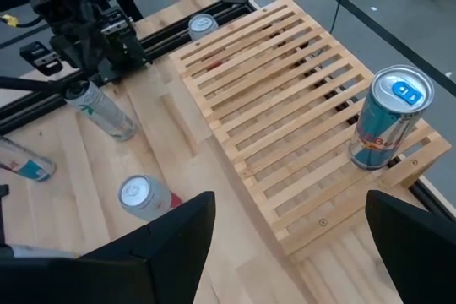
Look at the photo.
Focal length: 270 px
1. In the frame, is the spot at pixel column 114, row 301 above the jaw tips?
Nope.
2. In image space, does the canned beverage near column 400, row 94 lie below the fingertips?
Nope.
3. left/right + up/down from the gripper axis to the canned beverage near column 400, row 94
Go 10.6 cm right and 2.1 cm up.
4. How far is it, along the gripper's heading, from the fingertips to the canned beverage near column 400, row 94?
Around 14.5 cm to go.
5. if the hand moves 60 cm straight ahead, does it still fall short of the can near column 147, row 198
Nope
